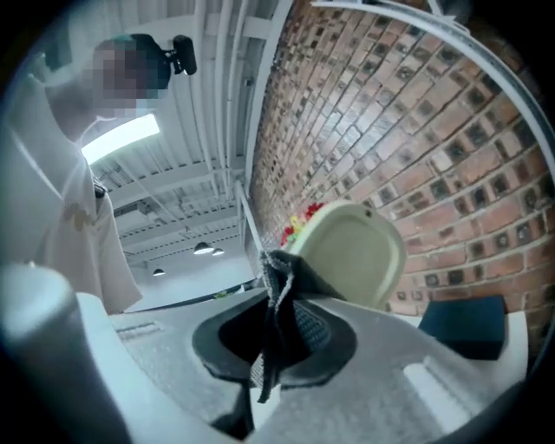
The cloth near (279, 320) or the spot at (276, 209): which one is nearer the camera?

cloth near (279, 320)

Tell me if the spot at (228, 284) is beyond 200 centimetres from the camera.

Yep

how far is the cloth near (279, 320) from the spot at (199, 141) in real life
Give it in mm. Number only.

2281

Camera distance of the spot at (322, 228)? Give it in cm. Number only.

10.5

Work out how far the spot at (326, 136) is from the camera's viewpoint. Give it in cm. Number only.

50.0

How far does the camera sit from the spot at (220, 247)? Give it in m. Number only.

4.585

